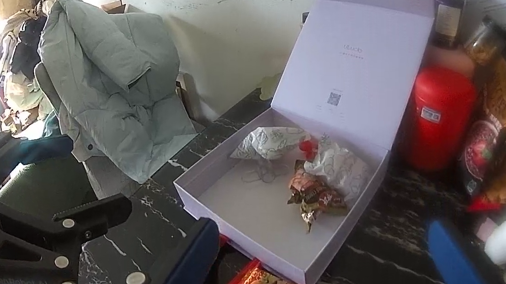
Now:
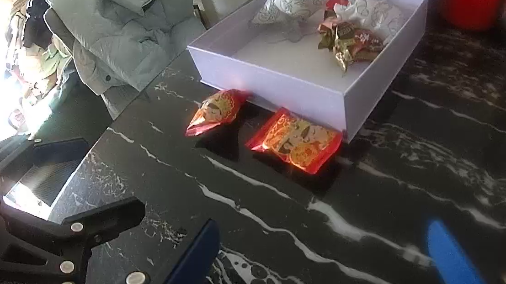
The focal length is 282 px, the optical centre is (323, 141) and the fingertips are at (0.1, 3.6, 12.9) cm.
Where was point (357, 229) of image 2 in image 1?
out of view
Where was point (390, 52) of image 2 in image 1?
[348, 221]
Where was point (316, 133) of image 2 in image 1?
out of view
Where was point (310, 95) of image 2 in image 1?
[278, 263]
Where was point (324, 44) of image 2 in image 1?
[292, 200]
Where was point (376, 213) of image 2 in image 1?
out of view
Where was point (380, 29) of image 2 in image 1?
[343, 188]
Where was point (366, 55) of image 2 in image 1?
[328, 209]
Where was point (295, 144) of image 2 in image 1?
out of view
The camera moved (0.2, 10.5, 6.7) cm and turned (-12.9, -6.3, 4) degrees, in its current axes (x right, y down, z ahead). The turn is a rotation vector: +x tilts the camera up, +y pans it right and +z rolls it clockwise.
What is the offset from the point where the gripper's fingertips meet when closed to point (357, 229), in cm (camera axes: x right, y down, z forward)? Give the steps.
In image 1: out of view, so can't triangulate
Depth: about 20.6 cm
Right of the camera: about 2.5 cm
Down from the camera: about 6.7 cm
From the fingertips = (right, down, depth) - fingertips = (2.5, 6.7, 20.6) - (0.1, 3.6, 12.9) = (2.4, 3.1, 7.7) cm
Between the fingers? no
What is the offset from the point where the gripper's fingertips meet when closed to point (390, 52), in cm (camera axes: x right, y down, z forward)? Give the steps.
In image 1: (348, 221)
Lens distortion: too large to triangulate
Depth: about 26.2 cm
Right of the camera: about 6.5 cm
Down from the camera: about -8.8 cm
From the fingertips = (right, down, depth) - fingertips = (6.5, -8.8, 26.2) - (0.1, 3.6, 12.9) = (6.4, -12.4, 13.3) cm
Between the fingers? no
